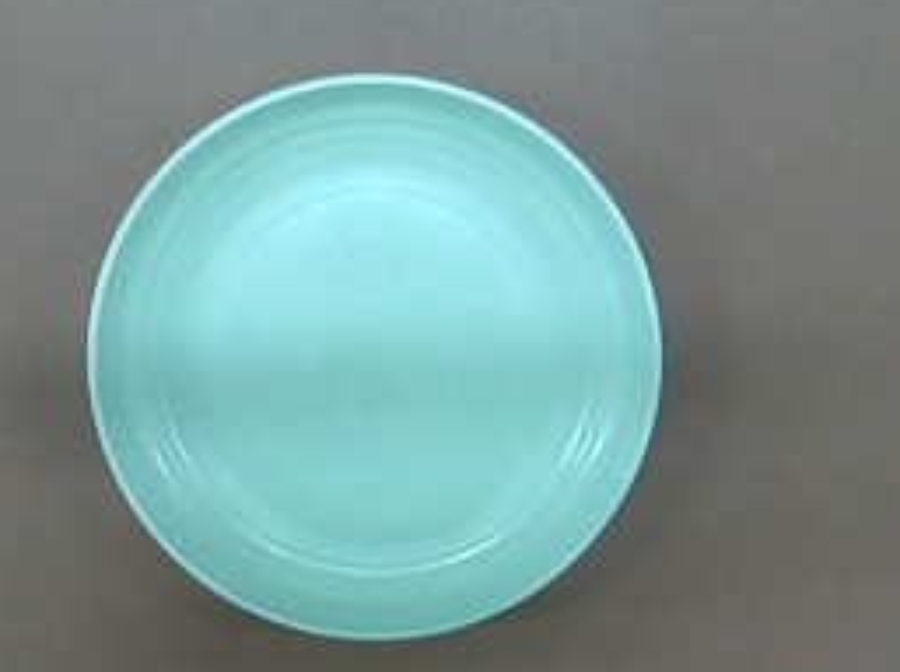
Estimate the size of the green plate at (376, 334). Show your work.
Actual span: about 19.6 cm
Edges: (89, 358), (660, 358)
Apparent span = 660 - 89 = 571 px
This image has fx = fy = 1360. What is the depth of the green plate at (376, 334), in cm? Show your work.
Distance = focal length * actual span / apparent span = 1360 * 19.6 / 571 = 46.7 cm
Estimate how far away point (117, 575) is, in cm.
51.4
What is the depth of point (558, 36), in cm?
46.2
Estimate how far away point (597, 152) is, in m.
0.473
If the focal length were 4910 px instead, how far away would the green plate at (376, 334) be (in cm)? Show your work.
Distance = focal length * actual span / apparent span = 4910 * 19.6 / 571 = 168.5 cm
